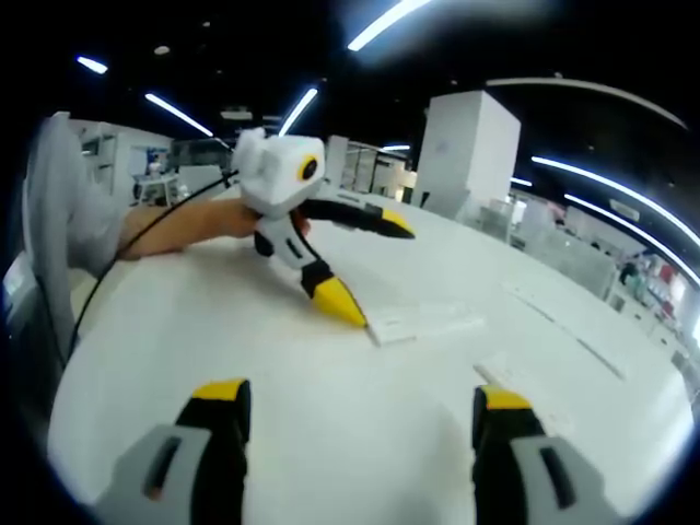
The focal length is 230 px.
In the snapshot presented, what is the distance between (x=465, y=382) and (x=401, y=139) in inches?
174.37

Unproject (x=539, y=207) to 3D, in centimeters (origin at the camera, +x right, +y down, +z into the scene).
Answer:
(148.4, -56.2, 137.7)

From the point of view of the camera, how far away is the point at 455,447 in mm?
97

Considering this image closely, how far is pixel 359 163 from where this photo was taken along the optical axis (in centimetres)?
386.3

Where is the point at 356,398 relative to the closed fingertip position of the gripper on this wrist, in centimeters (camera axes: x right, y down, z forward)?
(-1.2, 2.0, 0.0)

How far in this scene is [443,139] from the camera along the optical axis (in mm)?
1892

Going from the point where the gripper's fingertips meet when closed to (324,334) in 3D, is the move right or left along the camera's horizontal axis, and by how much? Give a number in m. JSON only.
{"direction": "left", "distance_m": 0.037}

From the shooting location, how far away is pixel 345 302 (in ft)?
0.640

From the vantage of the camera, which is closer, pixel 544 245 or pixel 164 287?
pixel 164 287

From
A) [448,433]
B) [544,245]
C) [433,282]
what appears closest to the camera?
[448,433]

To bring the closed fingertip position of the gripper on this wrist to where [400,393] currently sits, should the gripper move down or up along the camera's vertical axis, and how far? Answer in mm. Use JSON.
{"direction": "down", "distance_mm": 21}

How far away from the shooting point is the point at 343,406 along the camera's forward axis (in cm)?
12.1

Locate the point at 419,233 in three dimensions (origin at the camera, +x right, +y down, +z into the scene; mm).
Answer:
(174, -120, 620)

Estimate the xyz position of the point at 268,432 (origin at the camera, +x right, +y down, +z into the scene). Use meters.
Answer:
(-0.046, 0.082, 0.094)

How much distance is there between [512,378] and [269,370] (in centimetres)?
18.8

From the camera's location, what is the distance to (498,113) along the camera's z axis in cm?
155.1

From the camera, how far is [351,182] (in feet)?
13.004

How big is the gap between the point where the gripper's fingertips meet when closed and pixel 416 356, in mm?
58

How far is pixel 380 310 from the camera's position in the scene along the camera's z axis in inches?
8.96

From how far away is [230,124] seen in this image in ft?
10.013

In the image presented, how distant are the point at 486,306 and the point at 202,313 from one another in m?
0.324

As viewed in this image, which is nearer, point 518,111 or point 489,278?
point 489,278

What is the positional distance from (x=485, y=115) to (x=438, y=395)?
94.37 inches

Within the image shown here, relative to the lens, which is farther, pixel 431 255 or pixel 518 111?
pixel 518 111

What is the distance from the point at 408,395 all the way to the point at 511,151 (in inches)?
108.65

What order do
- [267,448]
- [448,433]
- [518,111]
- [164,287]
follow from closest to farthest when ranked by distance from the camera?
1. [267,448]
2. [448,433]
3. [164,287]
4. [518,111]

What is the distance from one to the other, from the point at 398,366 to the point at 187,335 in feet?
0.540
